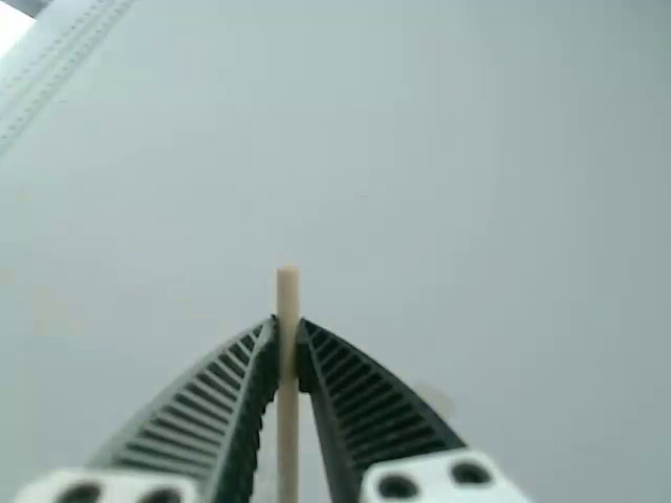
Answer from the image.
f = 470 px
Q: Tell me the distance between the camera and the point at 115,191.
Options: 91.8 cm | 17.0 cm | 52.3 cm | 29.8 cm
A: 52.3 cm
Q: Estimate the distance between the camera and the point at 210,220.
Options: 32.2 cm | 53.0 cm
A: 53.0 cm
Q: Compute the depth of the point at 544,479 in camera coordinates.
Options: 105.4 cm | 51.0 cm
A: 51.0 cm
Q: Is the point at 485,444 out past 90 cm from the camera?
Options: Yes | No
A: No
